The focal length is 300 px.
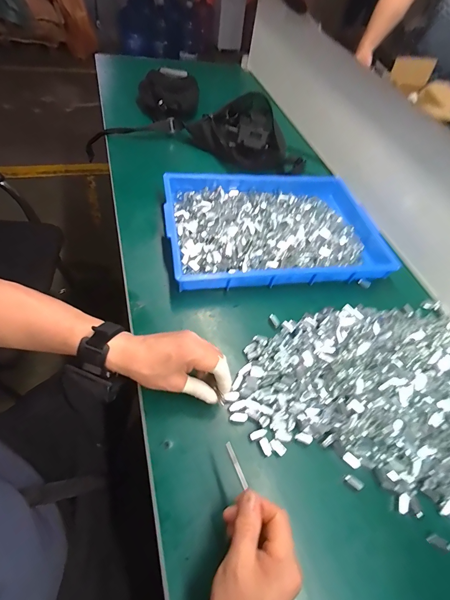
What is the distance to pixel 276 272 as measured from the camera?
524mm

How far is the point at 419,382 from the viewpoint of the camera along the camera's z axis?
424 millimetres

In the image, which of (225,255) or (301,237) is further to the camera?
(301,237)

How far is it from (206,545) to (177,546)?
0.031 metres

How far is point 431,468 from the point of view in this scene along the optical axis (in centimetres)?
39.7

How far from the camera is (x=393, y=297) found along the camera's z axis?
57.0 cm

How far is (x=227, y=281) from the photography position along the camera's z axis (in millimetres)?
510

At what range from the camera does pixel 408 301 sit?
56.8 centimetres

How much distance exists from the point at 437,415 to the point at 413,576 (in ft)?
0.617

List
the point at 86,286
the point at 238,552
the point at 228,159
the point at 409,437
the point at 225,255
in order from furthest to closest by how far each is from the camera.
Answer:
the point at 86,286 → the point at 228,159 → the point at 225,255 → the point at 409,437 → the point at 238,552

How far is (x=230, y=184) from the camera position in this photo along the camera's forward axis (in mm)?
672

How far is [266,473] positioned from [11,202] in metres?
2.096

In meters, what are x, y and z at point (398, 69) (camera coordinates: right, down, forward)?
(0.582, -0.772, 1.006)

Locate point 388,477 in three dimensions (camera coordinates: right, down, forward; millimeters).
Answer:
(209, 226, 388)

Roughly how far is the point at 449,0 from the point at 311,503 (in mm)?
1503

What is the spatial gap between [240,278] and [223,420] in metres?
0.225

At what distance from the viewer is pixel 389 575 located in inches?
13.27

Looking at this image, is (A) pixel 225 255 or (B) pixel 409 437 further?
(A) pixel 225 255

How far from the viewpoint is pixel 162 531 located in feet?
1.094

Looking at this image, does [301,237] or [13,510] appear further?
[301,237]

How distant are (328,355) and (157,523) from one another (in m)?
0.307

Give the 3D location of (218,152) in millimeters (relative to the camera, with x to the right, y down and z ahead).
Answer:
(-16, -382, 782)

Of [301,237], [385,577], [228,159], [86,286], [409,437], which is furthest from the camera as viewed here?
[86,286]
